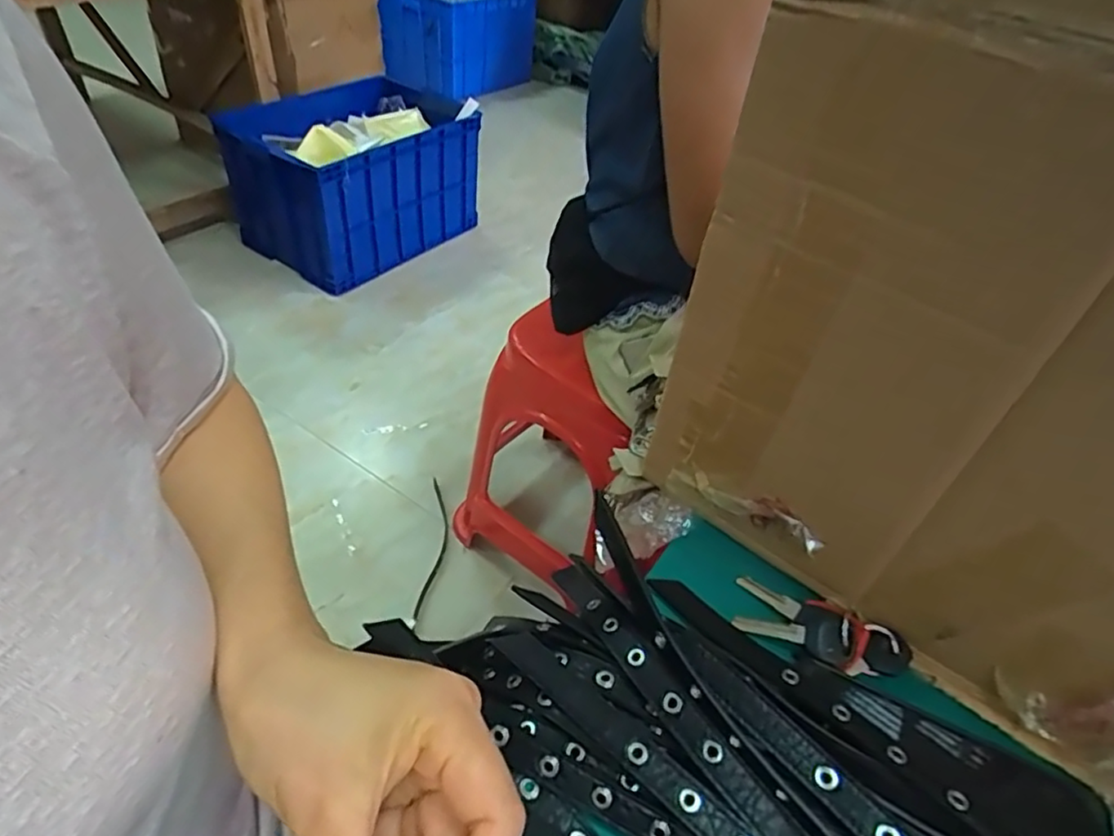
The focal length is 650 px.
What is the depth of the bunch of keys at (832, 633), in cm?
40.0
